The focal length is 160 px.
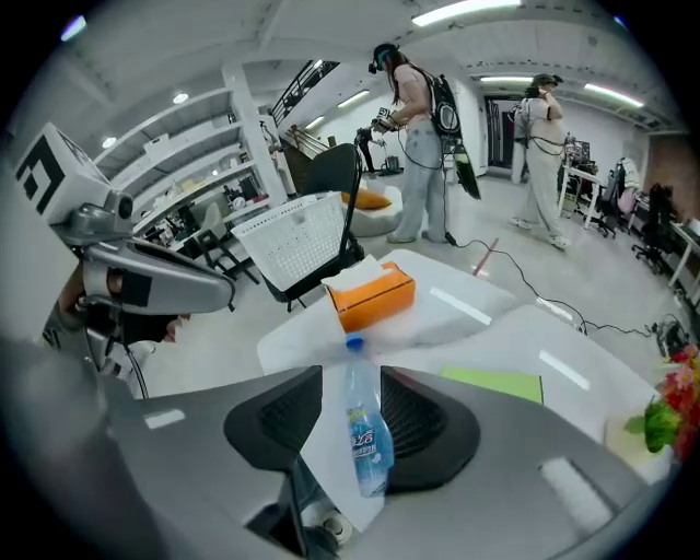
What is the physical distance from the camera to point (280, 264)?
459mm

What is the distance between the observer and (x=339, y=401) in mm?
226

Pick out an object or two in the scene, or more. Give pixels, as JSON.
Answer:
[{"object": "water bottle", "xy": [369, 439]}]

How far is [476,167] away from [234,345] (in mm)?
5634

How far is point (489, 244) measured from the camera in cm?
113.5

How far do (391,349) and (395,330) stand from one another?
1.57 inches

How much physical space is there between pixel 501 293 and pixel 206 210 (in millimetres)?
2051

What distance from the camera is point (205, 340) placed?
1.013 meters

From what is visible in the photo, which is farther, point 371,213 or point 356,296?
point 371,213

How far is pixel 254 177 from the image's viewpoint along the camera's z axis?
5.427 feet

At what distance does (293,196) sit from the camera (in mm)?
3610

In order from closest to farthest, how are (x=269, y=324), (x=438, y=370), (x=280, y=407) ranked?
1. (x=280, y=407)
2. (x=438, y=370)
3. (x=269, y=324)

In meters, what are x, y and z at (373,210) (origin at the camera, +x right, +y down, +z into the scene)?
(0.227, -0.730, 1.528)

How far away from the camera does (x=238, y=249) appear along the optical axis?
5.449 ft

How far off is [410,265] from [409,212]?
97.4 cm

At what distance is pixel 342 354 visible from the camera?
0.288m

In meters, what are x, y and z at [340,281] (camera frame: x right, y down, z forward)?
(-0.018, -0.006, 0.314)

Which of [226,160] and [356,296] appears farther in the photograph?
[226,160]
